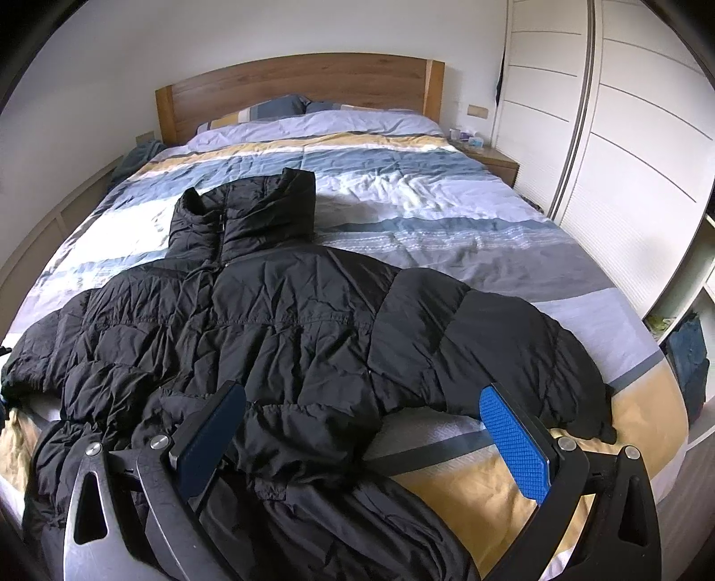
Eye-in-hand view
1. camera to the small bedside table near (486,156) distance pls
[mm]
It's roughly 1388 mm from the lens.
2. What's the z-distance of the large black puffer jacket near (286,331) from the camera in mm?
About 312 mm.
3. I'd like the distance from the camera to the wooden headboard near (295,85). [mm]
It's about 1193 mm away.
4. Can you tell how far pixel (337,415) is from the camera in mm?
Roughly 196 mm from the viewpoint.
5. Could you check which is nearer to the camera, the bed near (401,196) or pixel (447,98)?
Should be the bed near (401,196).
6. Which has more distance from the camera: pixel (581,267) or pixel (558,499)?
Pixel (581,267) is farther.
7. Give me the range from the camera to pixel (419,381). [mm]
I'd say 253 mm.
